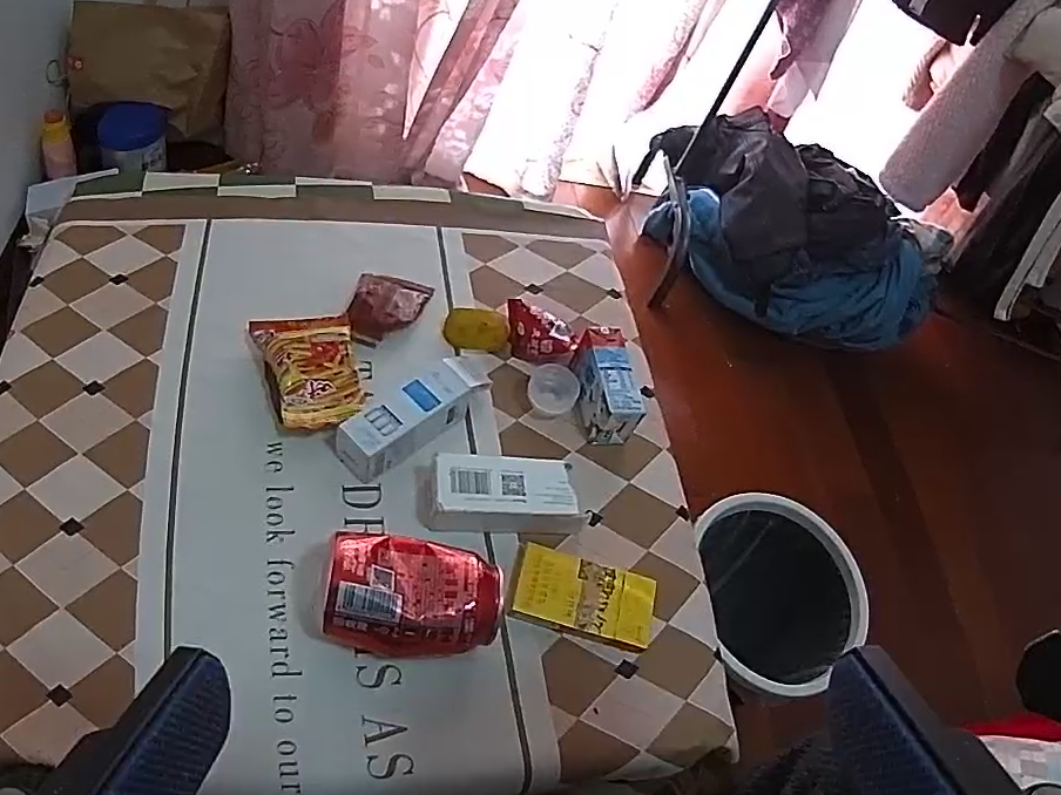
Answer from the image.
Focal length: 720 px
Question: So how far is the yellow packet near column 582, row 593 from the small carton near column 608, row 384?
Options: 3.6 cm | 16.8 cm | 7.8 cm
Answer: 16.8 cm

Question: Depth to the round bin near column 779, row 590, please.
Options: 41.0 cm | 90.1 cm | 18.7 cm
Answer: 90.1 cm

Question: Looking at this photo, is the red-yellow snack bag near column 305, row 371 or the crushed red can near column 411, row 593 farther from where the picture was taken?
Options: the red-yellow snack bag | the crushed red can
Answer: the red-yellow snack bag

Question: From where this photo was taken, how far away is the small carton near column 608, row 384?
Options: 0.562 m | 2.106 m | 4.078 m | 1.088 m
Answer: 0.562 m

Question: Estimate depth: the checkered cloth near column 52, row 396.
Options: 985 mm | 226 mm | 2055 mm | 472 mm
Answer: 472 mm

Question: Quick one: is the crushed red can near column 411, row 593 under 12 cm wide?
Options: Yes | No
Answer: Yes

